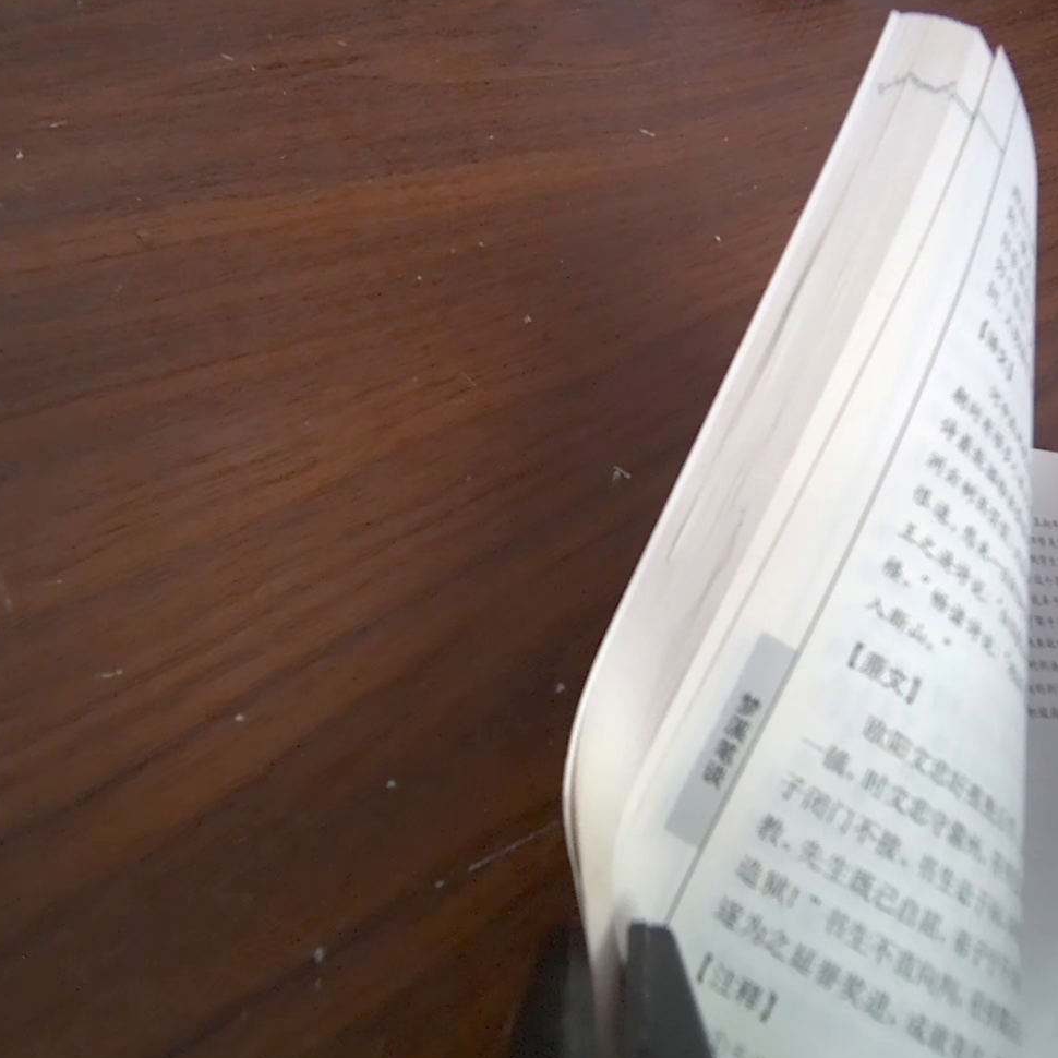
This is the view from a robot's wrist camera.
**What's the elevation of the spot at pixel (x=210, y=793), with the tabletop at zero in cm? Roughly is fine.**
0cm.

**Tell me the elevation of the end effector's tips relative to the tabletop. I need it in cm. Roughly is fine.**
5cm.

